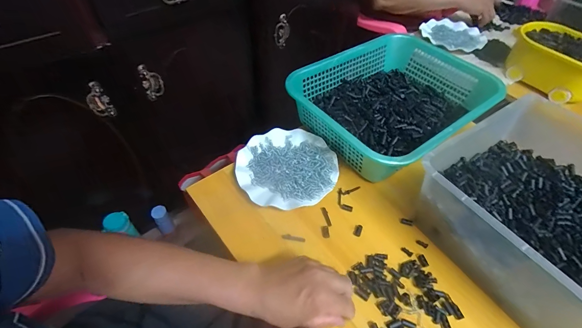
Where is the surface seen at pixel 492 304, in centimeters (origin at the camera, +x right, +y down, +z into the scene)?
(28.6, 19.8, 41.6)

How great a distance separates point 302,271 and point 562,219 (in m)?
0.419

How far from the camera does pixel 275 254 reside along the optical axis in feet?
1.501

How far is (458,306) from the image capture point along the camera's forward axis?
40.9 centimetres

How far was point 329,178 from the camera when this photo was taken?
519mm

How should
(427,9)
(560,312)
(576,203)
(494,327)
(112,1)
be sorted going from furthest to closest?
(427,9)
(112,1)
(576,203)
(494,327)
(560,312)

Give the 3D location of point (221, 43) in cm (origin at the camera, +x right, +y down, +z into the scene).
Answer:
(-16.6, -28.6, 70.0)

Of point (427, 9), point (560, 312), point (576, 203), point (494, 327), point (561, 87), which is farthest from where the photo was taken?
point (427, 9)

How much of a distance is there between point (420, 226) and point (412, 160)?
118mm

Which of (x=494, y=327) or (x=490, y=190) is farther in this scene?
(x=490, y=190)

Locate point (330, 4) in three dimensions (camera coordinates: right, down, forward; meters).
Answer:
(0.112, -0.456, 0.841)

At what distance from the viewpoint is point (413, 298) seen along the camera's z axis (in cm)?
41.4

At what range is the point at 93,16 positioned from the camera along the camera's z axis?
20.48 inches

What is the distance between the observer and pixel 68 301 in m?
0.430

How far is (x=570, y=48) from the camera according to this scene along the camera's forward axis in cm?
69.7

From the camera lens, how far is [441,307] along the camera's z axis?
0.406 metres

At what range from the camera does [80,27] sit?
0.513m

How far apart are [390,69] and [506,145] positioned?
1.096 ft

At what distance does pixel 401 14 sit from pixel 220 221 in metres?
0.895

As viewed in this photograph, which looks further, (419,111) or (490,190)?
(419,111)

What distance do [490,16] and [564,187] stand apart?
2.259 feet

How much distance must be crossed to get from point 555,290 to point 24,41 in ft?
2.730

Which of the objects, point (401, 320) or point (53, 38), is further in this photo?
point (53, 38)
